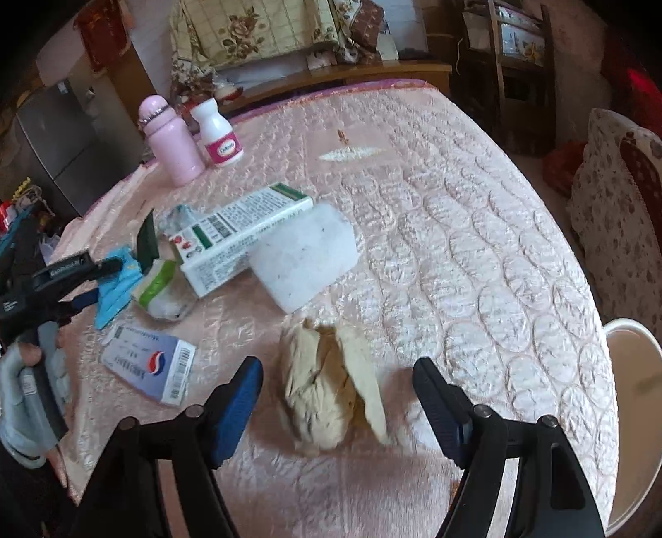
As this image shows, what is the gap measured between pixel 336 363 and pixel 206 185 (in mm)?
333

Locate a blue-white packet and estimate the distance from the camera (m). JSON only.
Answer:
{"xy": [149, 364], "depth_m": 0.136}

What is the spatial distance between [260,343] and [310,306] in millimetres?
39

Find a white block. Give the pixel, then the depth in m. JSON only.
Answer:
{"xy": [306, 256], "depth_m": 0.130}

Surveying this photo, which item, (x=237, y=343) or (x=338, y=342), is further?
(x=237, y=343)

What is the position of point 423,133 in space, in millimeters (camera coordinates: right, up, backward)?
(107, 192, -254)

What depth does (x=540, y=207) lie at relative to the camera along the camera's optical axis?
157mm

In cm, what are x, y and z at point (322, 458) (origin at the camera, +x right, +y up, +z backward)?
(-0.7, -8.2, -10.6)

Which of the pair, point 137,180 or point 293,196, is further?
point 137,180

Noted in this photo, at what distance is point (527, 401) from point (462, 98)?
5.385ft

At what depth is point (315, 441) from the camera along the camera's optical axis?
0.085 metres

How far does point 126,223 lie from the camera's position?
348mm

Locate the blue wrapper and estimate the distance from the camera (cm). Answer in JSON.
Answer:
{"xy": [116, 294], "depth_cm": 19.9}

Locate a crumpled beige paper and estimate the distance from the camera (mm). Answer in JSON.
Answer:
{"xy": [322, 389], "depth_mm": 87}

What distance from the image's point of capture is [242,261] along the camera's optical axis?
0.526 ft

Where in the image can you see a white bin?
[633, 393]

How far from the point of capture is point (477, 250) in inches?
5.92

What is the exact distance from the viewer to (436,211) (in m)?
0.177

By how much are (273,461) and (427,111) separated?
0.445 metres

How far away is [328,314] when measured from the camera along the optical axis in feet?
0.493

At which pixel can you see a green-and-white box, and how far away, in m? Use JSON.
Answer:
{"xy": [240, 236], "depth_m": 0.151}

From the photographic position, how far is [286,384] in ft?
0.291

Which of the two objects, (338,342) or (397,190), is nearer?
(338,342)
